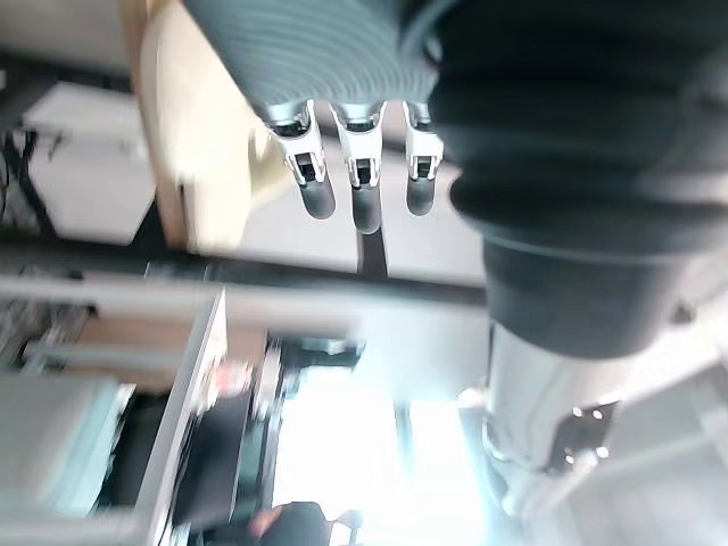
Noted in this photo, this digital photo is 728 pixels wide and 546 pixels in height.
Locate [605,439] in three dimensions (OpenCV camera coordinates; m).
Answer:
(0.060, 0.041, 0.089)

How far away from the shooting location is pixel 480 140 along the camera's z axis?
0.054m

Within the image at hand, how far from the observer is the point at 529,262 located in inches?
2.38

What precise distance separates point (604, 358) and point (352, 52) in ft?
0.227

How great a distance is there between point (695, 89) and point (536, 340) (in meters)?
0.044

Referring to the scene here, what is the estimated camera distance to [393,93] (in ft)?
0.221

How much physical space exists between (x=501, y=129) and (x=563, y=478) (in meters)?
0.097

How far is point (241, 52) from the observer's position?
0.060m

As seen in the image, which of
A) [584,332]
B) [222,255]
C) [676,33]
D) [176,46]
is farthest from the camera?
[222,255]

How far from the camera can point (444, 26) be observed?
0.049 m

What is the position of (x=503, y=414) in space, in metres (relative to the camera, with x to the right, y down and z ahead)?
(0.032, 0.033, 0.086)

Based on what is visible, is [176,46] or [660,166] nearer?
[660,166]

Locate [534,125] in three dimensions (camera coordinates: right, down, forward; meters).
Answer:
(0.022, -0.022, 0.049)

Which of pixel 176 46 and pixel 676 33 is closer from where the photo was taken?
pixel 676 33

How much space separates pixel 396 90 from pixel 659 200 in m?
0.047

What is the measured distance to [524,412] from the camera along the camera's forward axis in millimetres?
80

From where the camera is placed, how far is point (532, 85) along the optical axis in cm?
4.7

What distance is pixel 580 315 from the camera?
0.198 feet

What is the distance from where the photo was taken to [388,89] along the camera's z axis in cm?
6.6

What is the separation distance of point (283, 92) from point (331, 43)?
1.9 cm

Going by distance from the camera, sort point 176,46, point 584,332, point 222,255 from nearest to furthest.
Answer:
point 584,332
point 176,46
point 222,255

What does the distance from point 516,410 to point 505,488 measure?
42 mm

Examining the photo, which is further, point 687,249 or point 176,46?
point 176,46
